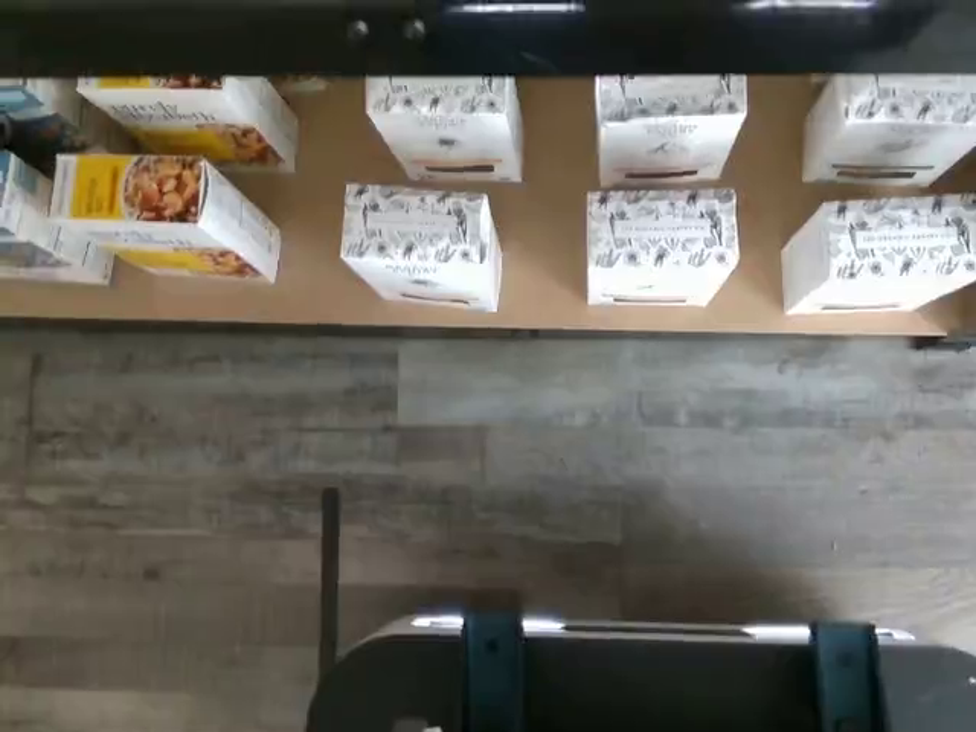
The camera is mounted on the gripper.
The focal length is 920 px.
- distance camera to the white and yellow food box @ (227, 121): 86.8 centimetres
